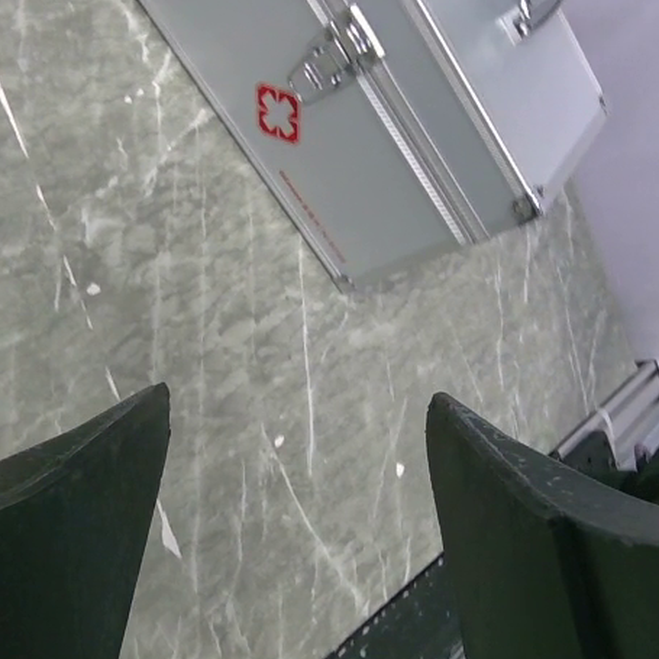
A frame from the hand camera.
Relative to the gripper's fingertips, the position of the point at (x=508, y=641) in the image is lower.
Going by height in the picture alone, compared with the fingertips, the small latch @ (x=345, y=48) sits higher.
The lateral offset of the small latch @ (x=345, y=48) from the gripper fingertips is 1.6 cm to the right.
